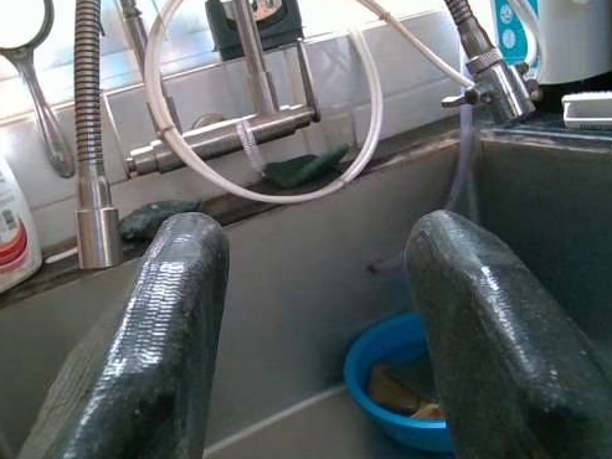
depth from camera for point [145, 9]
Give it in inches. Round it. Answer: About 16 in.
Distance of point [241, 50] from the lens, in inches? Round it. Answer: About 18 in.
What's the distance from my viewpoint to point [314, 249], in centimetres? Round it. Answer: About 48 cm.
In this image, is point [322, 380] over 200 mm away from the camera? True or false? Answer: True.
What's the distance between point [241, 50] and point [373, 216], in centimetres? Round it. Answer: About 21 cm.
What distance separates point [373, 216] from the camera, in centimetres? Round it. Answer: About 50 cm.
